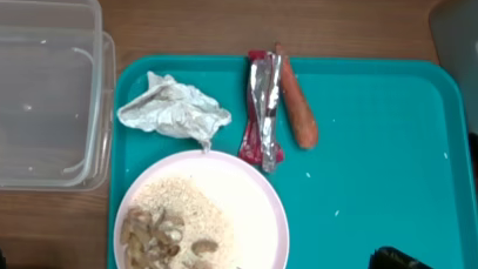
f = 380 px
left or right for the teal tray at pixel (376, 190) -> Right.
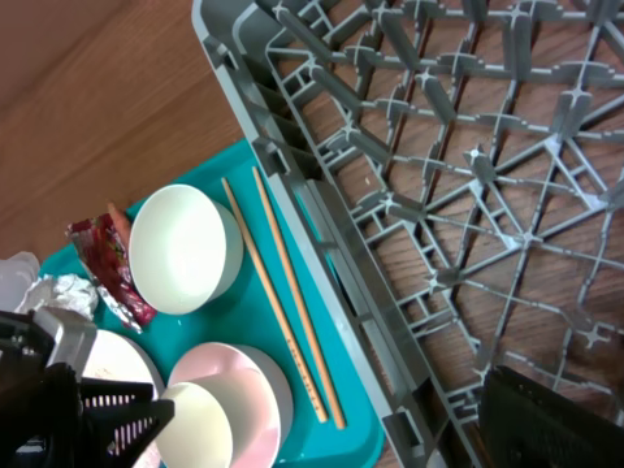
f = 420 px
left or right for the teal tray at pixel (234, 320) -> Left.
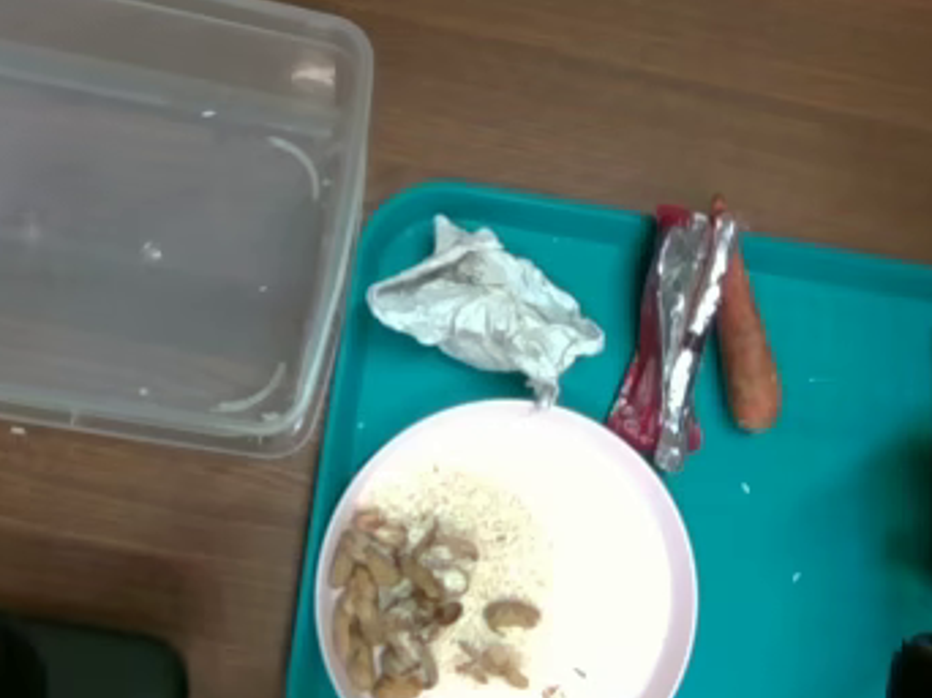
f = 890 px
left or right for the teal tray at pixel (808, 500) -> Right.
